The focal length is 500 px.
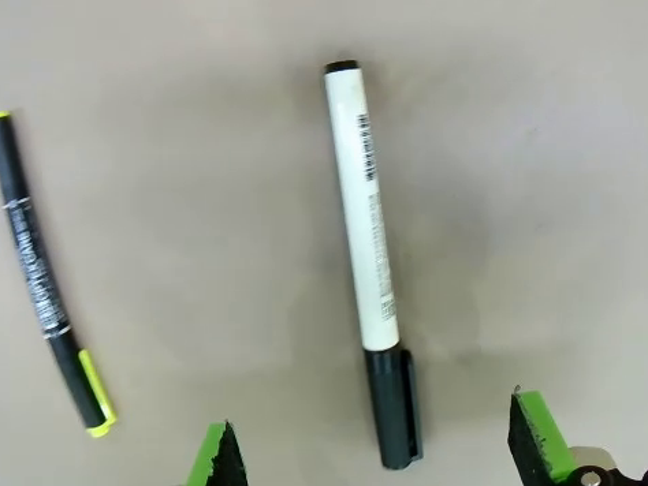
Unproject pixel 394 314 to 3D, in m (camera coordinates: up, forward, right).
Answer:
(-0.023, 0.156, 0.023)

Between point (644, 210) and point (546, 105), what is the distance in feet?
0.164

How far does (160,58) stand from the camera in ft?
0.481

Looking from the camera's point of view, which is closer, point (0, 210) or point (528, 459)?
point (528, 459)

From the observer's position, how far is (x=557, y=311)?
0.155 meters

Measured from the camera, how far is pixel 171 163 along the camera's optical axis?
0.156 metres

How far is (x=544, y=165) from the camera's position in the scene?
0.467 feet

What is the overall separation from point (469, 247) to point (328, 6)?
87 mm

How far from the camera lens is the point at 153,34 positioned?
145mm

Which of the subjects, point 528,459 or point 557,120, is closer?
point 528,459

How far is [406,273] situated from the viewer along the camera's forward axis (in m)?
0.157

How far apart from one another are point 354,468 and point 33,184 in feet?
0.543

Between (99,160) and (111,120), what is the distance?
0.048ft

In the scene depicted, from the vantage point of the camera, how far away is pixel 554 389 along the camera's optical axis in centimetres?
16.3

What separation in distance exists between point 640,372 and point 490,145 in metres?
0.106

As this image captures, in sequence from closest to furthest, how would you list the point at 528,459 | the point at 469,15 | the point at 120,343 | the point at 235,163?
the point at 528,459, the point at 469,15, the point at 235,163, the point at 120,343

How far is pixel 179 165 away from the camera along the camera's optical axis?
156mm

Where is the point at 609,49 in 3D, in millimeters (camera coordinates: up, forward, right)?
(62, 129, 89)

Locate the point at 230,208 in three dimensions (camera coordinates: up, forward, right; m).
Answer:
(0.011, 0.158, -0.030)

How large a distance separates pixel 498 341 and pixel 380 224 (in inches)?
2.31

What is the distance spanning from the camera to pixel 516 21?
5.18 inches

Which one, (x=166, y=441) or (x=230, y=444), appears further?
(x=166, y=441)

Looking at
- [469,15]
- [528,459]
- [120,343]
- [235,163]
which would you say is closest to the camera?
[528,459]
